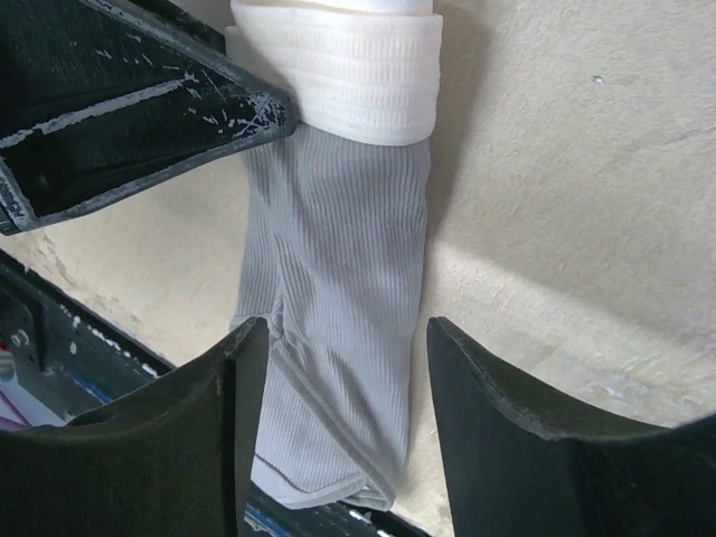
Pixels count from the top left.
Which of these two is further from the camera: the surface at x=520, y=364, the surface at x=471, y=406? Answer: Looking at the surface at x=520, y=364 and the surface at x=471, y=406, the one further back is the surface at x=520, y=364.
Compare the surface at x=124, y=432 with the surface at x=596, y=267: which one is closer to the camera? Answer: In this photo, of the surface at x=124, y=432 and the surface at x=596, y=267, the one closer to the camera is the surface at x=124, y=432.
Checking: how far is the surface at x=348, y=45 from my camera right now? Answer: The depth at the surface at x=348, y=45 is 13.9 cm.
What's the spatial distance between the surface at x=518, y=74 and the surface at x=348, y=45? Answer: The surface at x=518, y=74 and the surface at x=348, y=45 sit about 5.4 cm from each other.
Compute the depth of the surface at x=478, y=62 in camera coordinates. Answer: The surface at x=478, y=62 has a depth from the camera of 15.5 cm.
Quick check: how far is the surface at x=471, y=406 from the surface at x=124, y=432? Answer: The direct distance between the surface at x=471, y=406 and the surface at x=124, y=432 works out to 6.2 cm.
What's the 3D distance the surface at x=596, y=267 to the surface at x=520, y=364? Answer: The straight-line distance between the surface at x=596, y=267 and the surface at x=520, y=364 is 4.9 cm.
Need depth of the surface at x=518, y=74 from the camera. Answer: The surface at x=518, y=74 lies at roughly 15.1 cm from the camera.
